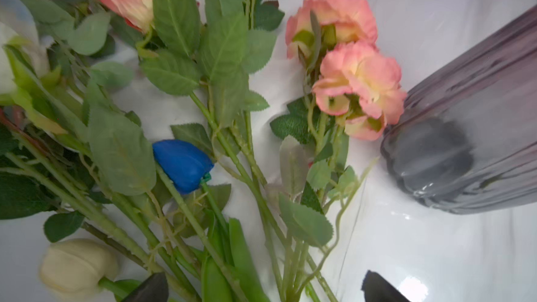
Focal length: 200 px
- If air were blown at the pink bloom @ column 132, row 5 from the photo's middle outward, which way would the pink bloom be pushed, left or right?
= left
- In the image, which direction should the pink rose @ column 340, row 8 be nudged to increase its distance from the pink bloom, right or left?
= right
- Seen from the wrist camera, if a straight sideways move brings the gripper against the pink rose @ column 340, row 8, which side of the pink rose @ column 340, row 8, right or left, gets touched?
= left
